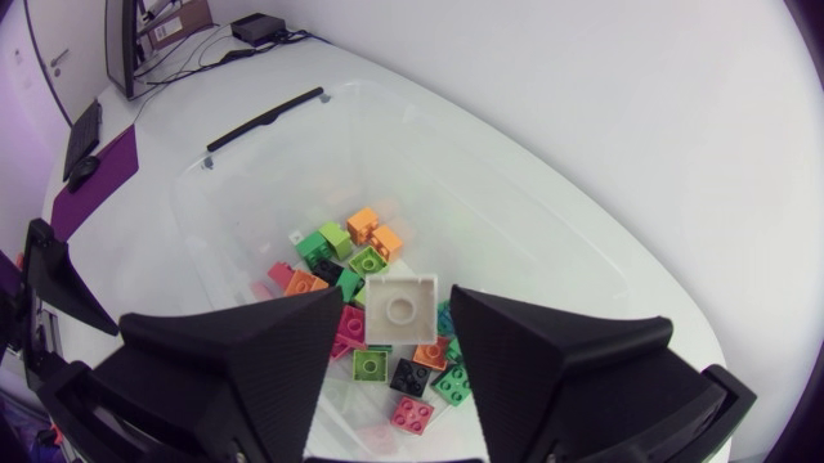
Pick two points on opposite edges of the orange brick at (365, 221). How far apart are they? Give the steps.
True size ≈ 3.7 cm
Edge pixels: (350, 236), (374, 213)
Size in pixels = √((374 - 350)² + (236 - 213)²) = 33 px
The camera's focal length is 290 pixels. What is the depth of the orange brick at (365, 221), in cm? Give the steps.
Depth = focal length · true size / size in pixels = 290 · 3.7 / 33 = 32.5 cm
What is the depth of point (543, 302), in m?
0.199
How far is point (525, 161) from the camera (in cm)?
44.6
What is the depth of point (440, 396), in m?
0.247
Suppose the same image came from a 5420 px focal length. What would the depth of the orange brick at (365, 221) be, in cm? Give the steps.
Depth = focal length · true size / size in pixels = 5420 · 3.7 / 33 = 607.7 cm
